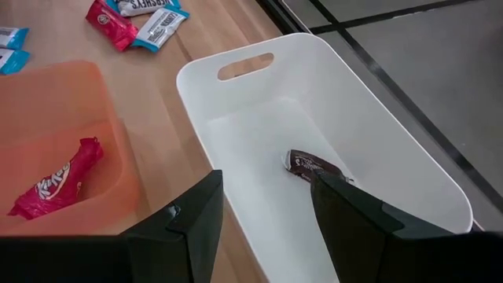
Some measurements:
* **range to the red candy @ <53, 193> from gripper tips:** 18 centimeters
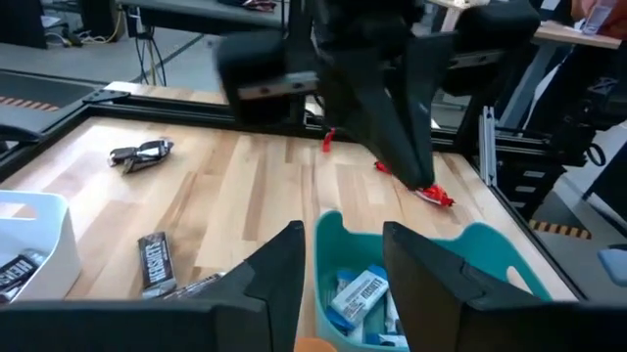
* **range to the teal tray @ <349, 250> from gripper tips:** 25 centimeters
